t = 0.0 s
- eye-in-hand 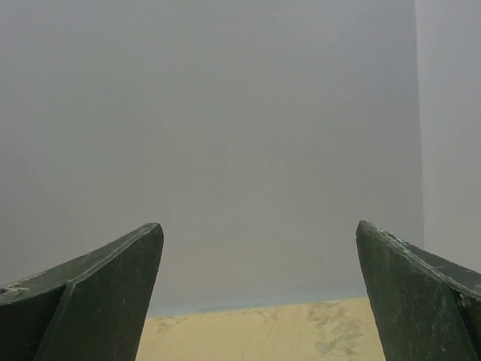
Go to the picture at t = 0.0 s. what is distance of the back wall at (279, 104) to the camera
71.1 cm.
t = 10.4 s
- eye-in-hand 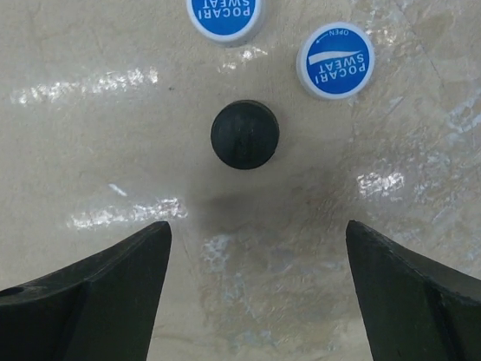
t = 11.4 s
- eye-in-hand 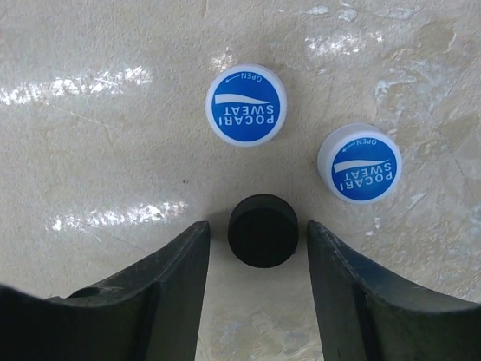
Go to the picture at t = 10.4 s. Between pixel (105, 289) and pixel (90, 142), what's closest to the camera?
Pixel (105, 289).
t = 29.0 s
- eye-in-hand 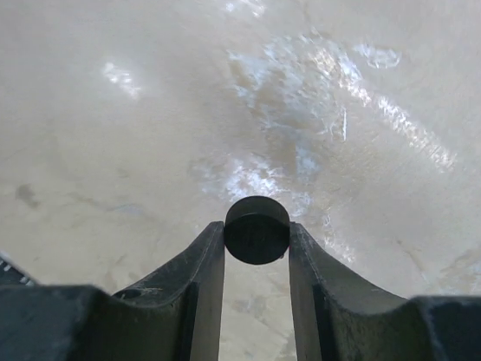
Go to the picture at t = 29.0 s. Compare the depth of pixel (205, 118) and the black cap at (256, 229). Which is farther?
Pixel (205, 118).
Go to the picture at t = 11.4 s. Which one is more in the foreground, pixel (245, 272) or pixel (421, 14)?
Pixel (421, 14).
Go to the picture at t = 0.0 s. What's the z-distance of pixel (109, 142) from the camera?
77.4 cm.
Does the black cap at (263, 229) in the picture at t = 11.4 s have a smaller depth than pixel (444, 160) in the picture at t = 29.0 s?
Yes.
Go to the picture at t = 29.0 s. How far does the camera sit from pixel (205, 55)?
24.5 cm.
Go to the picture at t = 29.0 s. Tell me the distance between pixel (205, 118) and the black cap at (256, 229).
13.7 cm.
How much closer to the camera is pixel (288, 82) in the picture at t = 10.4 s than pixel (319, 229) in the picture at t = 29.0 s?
11.1 cm.
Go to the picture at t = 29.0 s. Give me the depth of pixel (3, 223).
31.1 cm.
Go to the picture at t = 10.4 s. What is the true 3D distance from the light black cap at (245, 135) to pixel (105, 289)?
8.4 cm.
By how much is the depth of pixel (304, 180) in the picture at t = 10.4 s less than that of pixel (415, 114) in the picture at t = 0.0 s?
52.3 cm.
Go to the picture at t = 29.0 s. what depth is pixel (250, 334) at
29.5 cm.
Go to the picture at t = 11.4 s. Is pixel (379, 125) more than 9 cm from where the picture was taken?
Yes.
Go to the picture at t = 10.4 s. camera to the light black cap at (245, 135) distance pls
14.7 cm.
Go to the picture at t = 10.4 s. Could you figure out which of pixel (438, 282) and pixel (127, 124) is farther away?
Pixel (127, 124).
